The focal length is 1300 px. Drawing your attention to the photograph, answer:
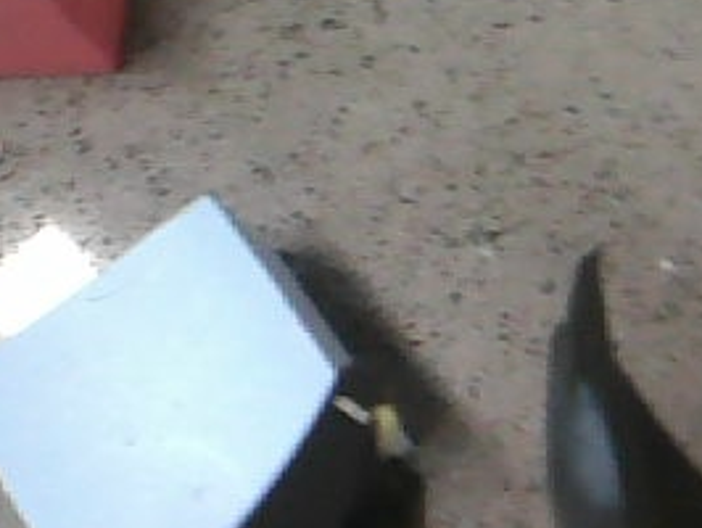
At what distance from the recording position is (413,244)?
30.5 cm

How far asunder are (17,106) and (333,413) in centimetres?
24.0

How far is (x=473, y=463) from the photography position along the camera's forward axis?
0.964ft

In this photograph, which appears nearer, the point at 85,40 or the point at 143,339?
the point at 143,339

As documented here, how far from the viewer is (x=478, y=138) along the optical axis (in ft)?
1.008

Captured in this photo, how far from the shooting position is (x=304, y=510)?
90 millimetres

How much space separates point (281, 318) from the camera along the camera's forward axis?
0.244 meters

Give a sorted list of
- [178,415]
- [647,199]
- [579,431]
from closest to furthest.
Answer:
1. [579,431]
2. [178,415]
3. [647,199]

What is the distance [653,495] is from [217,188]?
0.766ft

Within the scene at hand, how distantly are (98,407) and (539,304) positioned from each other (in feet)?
0.342

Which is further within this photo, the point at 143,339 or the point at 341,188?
the point at 341,188

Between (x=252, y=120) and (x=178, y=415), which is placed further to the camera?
(x=252, y=120)

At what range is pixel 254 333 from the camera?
0.244m

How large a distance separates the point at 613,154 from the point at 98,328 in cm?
12.6

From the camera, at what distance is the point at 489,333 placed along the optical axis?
299 mm

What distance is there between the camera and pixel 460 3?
314mm

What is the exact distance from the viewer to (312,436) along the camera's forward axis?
0.101 meters

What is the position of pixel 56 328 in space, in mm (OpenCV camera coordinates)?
(-54, 11, 249)

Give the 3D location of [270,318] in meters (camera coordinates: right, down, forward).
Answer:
(-0.015, 0.010, 0.244)

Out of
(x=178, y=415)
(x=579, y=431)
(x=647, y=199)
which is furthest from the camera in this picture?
(x=647, y=199)

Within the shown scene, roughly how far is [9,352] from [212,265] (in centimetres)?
4.0

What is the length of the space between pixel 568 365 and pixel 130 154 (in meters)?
0.222

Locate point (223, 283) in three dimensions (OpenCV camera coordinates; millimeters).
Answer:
(-24, 3, 246)
